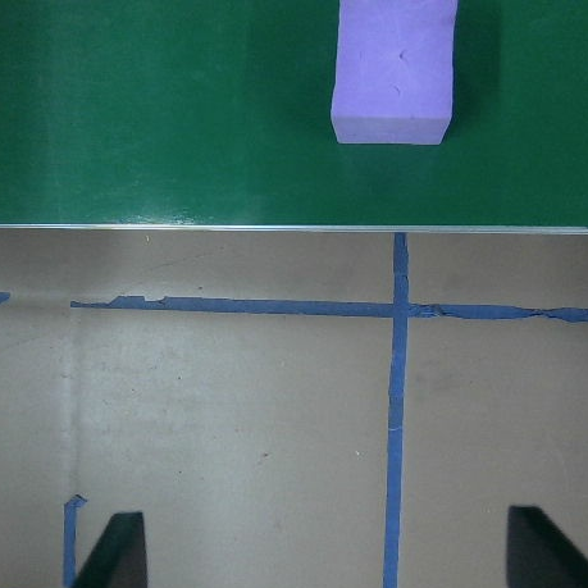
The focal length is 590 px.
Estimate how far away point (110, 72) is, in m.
0.373
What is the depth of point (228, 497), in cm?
44.8
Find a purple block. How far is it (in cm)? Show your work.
Location: (393, 67)
Opposite edges: (336, 68), (451, 74)
Size in the image = √((451 - 336)² + (74 - 68)²) = 115 px
True size ≈ 5.8 cm
Depth = focal length × true size / size in the image = 590 × 5.8 / 115 = 29.8 cm
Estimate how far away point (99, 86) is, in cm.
37.4
